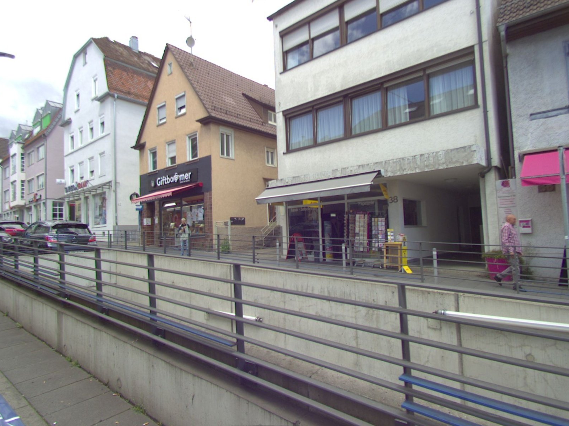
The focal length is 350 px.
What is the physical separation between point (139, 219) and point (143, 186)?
6.77 feet

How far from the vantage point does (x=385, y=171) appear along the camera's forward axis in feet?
36.6

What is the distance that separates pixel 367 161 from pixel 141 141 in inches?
630

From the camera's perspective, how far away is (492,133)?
33.5 feet

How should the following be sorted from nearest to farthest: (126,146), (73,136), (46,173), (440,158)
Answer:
(440,158), (126,146), (73,136), (46,173)

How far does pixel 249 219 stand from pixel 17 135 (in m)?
40.9

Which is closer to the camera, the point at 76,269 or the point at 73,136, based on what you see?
the point at 76,269

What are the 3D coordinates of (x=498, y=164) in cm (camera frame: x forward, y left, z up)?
(1014, -589, 129)

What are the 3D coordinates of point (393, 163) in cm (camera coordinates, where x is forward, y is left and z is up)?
(1104, -330, 146)

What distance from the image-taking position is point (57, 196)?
113ft

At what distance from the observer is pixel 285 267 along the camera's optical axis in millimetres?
12330

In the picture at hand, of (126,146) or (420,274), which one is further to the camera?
(126,146)

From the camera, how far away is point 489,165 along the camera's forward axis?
10.3 metres

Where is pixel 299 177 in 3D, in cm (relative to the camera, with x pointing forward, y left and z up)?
(1328, -55, 129)

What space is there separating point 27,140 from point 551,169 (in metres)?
48.2

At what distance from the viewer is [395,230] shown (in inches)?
468

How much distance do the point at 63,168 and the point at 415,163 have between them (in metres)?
36.2

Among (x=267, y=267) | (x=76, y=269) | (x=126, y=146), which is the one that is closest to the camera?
(x=76, y=269)

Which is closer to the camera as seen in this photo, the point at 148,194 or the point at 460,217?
the point at 460,217

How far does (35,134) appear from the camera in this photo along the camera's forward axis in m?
38.6

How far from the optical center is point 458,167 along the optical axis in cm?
1030

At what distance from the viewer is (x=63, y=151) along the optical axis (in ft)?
115

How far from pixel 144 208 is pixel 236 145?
7579 millimetres
